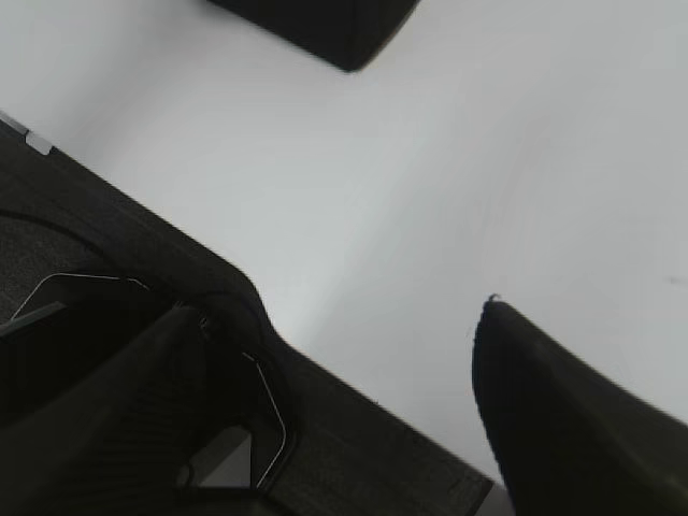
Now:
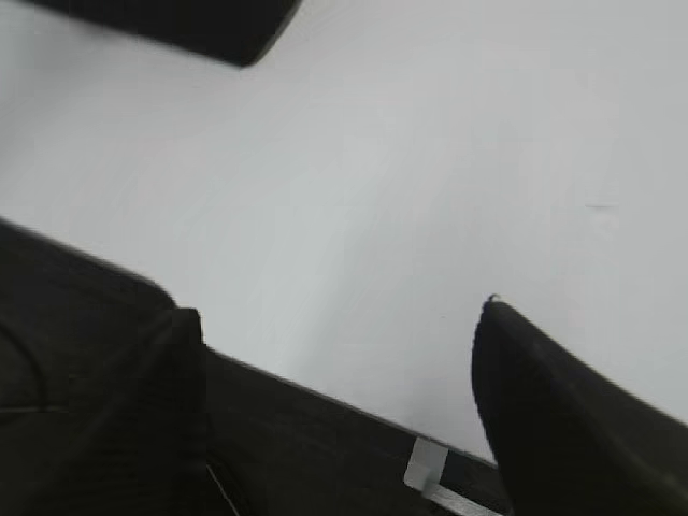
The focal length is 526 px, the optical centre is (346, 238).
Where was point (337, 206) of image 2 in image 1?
[413, 235]
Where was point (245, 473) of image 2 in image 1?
[280, 365]
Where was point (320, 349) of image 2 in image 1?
[375, 367]
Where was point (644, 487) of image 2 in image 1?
on the gripper
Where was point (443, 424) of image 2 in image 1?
[469, 452]
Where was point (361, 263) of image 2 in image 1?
[425, 295]
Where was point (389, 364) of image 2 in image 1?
[433, 392]
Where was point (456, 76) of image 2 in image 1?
[558, 116]
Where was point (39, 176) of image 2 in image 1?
[150, 158]
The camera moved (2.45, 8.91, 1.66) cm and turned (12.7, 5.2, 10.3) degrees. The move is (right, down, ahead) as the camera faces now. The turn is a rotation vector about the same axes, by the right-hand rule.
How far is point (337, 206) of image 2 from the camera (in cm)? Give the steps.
In image 1: (413, 235)
Lens distortion: small
Corrected for the turn = (413, 235) rotated by (-12.7, -5.2, -10.3) degrees = (375, 344)
Parallax in y = 344 - 206 = 138 px
Pixels from centre = 344 - 238 = 106 px
Depth = (focal length × move down - pixels from centre × move ahead) / parallax = (526 × 8.91 - 106 × 1.66) / 138 = (4686.66 - 175.96) / 138 = 4510.7 / 138 = 32.7 cm
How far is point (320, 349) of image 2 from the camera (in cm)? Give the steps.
In image 1: (375, 367)
Lens distortion: small
Corrected for the turn = (375, 367) rotated by (-12.7, -5.2, -10.3) degrees = (363, 495)
Parallax in y = 495 - 349 = 146 px
Pixels from centre = 495 - 238 = 257 px
Depth = (focal length × move down - pixels from centre × move ahead) / parallax = (526 × 8.91 - 257 × 1.66) / 146 = (4686.66 - 426.62) / 146 = 4260.04 / 146 = 29.2 cm
